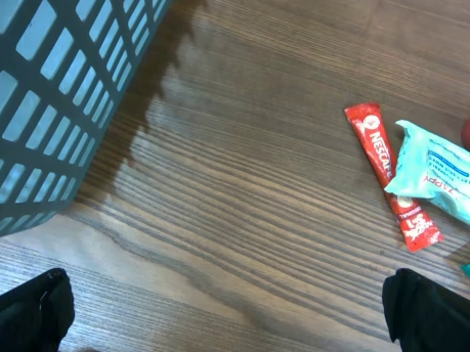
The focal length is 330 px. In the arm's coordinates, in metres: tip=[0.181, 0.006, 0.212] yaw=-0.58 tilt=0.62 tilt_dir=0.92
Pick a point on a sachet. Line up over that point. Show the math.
Sachet: at (386, 168)
Spot straight below the gripper: (220, 242)
Gap right in the image ≈ 0.162 m
Gap up in the image ≈ 0.072 m
Image right, in the arm's axes = (cos(yaw), sin(yaw)) = (cos(-0.58), sin(-0.58)) = (0.836, -0.548)
Image up, in the arm's axes = (-sin(yaw), cos(yaw)) = (0.548, 0.836)
Move = gap right × image right + gap up × image up = 0.162 × (0.836, -0.548) + 0.072 × (0.548, 0.836) = (0.175, -0.029) m
Target = tip + move = (0.181, 0.006) + (0.175, -0.029) = (0.356, -0.023) m
Distance to move = √(0.175² + (-0.029)²) = 0.177 m
Lined up before moving (within 0.02 m)? 0.177 ≥ 0.02, so no
